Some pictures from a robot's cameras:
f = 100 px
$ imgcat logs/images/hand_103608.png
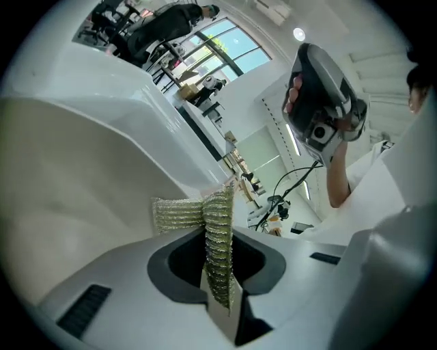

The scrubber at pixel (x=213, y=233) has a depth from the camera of 86 mm.
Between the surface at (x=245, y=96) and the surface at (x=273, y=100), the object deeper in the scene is the surface at (x=245, y=96).
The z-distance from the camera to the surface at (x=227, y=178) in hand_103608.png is 266 mm.
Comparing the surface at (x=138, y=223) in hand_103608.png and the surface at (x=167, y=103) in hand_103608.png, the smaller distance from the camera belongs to the surface at (x=138, y=223) in hand_103608.png.
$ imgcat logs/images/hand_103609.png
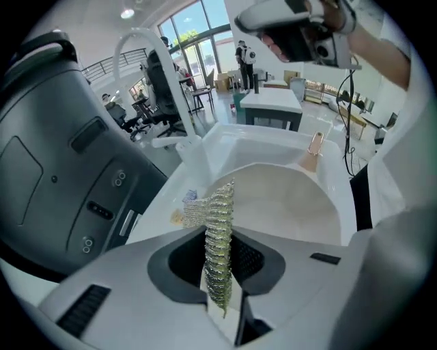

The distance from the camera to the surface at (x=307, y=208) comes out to 191 mm.
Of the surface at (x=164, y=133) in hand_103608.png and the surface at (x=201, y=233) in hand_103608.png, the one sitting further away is the surface at (x=164, y=133) in hand_103608.png.
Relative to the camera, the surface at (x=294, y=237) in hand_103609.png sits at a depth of 190 mm.
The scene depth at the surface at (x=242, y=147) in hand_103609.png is 334 mm.
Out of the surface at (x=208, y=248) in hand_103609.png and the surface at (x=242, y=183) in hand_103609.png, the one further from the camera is the surface at (x=242, y=183) in hand_103609.png.
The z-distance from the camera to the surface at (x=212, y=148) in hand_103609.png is 341 mm.
